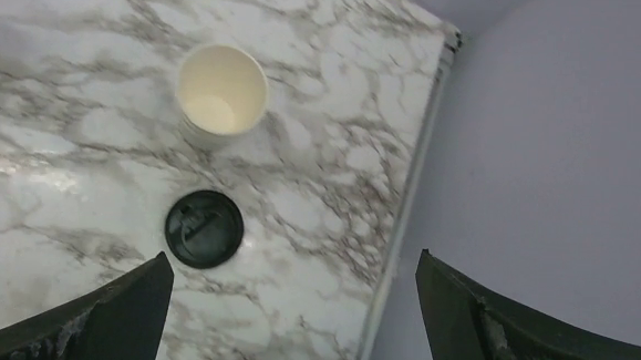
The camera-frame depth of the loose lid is 51.3 cm.
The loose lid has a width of 9.1 cm.
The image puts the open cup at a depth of 42.9 cm.
